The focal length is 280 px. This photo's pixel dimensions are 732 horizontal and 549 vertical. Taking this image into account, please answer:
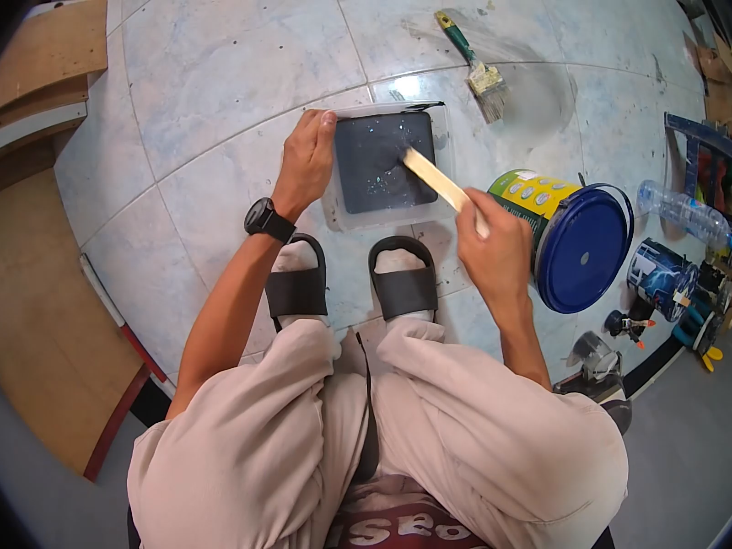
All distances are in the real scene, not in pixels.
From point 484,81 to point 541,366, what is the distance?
0.42 meters

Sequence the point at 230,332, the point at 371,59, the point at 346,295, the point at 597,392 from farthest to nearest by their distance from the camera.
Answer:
1. the point at 597,392
2. the point at 346,295
3. the point at 371,59
4. the point at 230,332

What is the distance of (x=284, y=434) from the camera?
0.18 m

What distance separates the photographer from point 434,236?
482 mm

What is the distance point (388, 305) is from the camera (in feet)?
1.54

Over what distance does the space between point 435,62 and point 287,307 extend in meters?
0.46

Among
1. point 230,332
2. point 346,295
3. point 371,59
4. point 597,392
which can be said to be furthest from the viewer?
point 597,392

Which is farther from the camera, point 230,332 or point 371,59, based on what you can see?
point 371,59

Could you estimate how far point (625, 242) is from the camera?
0.29 metres

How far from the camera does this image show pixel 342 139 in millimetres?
368

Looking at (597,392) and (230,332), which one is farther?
(597,392)

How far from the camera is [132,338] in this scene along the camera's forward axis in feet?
1.66

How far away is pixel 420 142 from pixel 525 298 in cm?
26.0

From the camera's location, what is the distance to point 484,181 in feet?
1.41

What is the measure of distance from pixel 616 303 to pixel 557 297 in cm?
58.0

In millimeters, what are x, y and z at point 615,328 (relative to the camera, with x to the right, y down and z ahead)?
(755, 170, 598)

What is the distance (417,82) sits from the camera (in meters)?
0.35

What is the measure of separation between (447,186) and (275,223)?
0.21 m

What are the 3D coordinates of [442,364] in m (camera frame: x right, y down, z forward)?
(0.086, 0.102, 0.300)

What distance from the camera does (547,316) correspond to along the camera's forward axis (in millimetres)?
590

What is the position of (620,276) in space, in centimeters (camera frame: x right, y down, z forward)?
(72.0, 0.7, 55.8)

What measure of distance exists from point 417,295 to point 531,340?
8.38 inches
